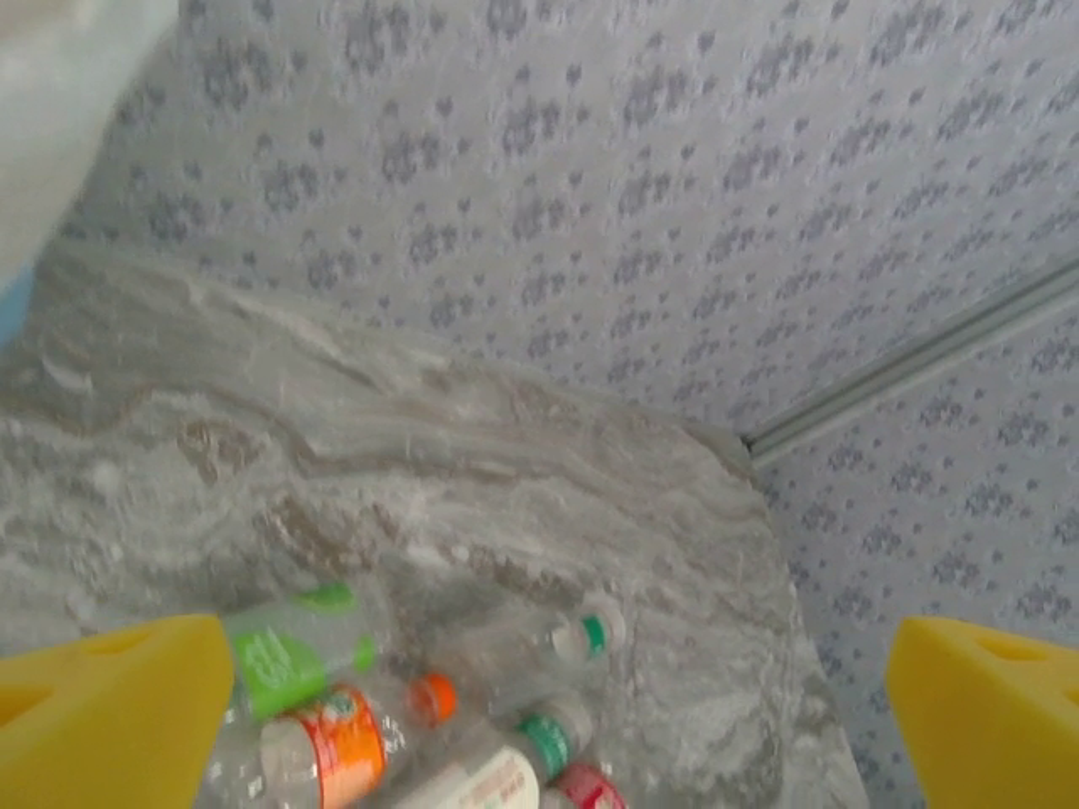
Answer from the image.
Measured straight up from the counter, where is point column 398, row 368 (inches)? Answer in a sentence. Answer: It's 0.0 in up.
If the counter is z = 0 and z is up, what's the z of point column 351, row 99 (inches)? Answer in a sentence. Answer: It's 7.3 in up.
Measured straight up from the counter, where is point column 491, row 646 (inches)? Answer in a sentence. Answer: Its height is 1.7 in.
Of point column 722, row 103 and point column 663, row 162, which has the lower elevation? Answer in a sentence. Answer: Point column 663, row 162 is lower.
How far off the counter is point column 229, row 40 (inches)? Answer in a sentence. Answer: Its height is 7.2 in.
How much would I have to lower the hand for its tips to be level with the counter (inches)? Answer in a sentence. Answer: The drop is 13.9 in.
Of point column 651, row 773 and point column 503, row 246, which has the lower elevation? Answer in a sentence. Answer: It's point column 651, row 773.
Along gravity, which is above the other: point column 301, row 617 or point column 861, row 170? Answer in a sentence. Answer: Point column 861, row 170 is higher.
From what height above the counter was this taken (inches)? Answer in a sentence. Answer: It's 16.8 in up.
